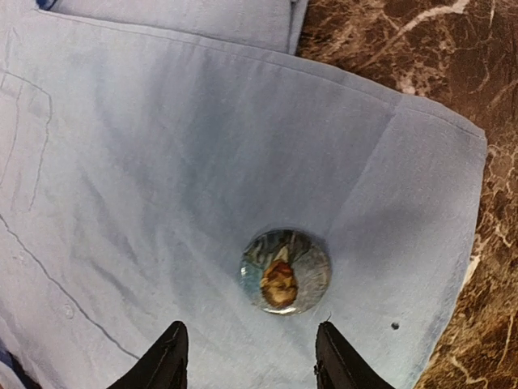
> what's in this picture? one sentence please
a small round silvery object with a golden-brown figure in its middle sits on light blue fabric, with two dark gripper tips at the bottom edge and a brown marbled surface showing at the side.
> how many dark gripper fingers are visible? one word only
two
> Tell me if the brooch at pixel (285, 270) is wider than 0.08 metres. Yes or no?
no
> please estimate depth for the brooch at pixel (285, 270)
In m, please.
Estimated at 0.13 metres.
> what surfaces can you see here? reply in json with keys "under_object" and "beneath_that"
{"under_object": "light blue fabric", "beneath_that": "brown marbled surface"}
